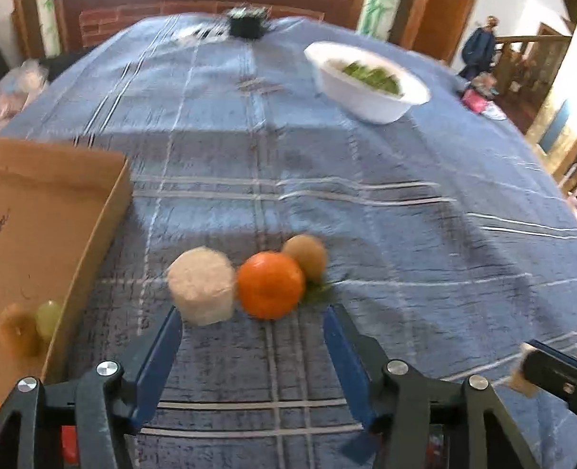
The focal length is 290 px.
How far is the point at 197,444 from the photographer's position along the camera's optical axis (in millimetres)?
108

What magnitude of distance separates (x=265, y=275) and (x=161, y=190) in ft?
0.353

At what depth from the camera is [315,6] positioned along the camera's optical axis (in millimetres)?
854

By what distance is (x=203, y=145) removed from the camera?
22.8 cm

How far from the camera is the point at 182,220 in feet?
0.598

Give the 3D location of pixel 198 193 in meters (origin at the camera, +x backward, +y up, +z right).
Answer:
(-0.198, 0.029, -0.063)

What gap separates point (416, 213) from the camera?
227 mm

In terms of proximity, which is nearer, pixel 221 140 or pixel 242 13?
pixel 221 140

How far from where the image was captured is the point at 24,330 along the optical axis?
9.4 centimetres

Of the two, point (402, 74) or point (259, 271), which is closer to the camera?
point (259, 271)

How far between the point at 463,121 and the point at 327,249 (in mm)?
417

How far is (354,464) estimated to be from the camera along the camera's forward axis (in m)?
0.113

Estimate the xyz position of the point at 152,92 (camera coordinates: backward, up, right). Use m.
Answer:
(-0.266, 0.155, -0.142)

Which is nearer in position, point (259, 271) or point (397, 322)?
point (259, 271)

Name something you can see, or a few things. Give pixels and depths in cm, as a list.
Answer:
- blue cloth (408, 231): 21.9 cm
- cardboard tray (94, 251): 13.0 cm
- orange (270, 285): 14.1 cm

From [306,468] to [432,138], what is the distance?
14.63 inches

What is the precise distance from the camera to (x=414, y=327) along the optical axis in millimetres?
169

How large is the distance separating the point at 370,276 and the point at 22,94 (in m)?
1.030
